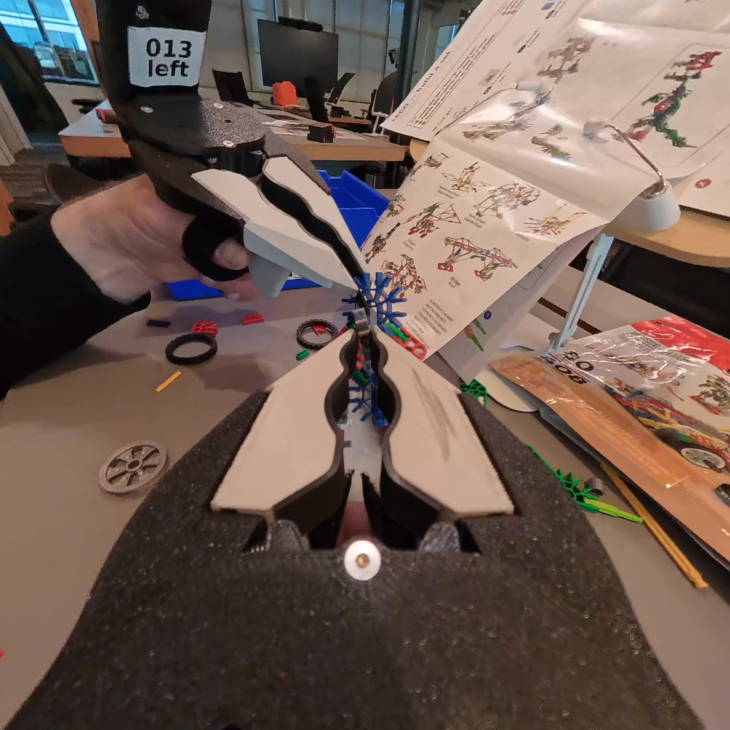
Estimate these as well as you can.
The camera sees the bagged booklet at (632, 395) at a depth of 30.0 cm.
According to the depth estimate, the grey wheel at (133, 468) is 20.8 cm from the camera.
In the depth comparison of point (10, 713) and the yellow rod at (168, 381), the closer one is point (10, 713).
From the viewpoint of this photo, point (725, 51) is 19.3 cm away.
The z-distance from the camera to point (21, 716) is 3.9 cm.
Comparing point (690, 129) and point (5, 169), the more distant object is point (5, 169).
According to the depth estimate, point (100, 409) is 24.4 cm from the camera.
